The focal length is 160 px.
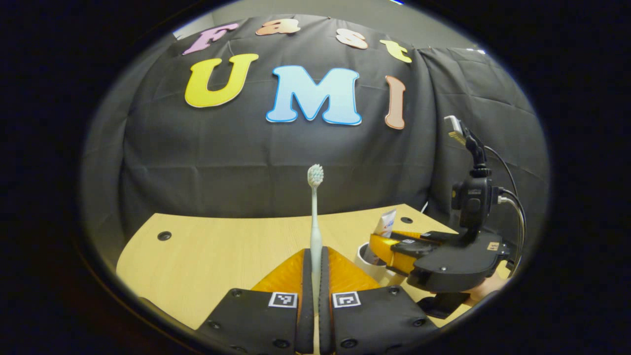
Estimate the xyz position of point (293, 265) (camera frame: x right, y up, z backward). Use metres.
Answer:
(-0.017, -0.069, -0.102)

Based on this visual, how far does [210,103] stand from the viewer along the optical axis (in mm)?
496

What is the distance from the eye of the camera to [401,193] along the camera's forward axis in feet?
2.74

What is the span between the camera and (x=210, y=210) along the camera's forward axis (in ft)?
2.00

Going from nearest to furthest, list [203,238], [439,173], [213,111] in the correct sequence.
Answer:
[203,238] → [213,111] → [439,173]

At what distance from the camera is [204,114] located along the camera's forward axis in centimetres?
49.9

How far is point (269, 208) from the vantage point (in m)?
0.69

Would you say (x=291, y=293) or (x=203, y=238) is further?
(x=203, y=238)

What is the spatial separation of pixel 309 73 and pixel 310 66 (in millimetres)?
49

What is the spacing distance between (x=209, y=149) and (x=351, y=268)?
70.5 centimetres

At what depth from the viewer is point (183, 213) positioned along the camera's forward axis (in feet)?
1.82

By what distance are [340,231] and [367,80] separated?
0.81 meters

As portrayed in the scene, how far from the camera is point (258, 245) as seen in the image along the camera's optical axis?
0.41 metres

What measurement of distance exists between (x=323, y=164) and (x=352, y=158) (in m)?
0.14

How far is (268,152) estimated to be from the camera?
627mm

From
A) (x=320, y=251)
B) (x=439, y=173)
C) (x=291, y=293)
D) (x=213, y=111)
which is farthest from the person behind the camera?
(x=439, y=173)

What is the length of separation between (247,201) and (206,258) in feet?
1.25

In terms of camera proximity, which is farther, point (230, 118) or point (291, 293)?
point (230, 118)

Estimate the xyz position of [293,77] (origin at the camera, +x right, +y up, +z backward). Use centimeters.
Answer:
(-10.3, 53.7, -55.0)

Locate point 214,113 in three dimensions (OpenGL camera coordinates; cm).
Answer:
(-44.3, 34.7, -51.5)

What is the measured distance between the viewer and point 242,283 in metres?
0.26

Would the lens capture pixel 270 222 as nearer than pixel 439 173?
Yes

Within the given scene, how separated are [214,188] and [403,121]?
1033 mm
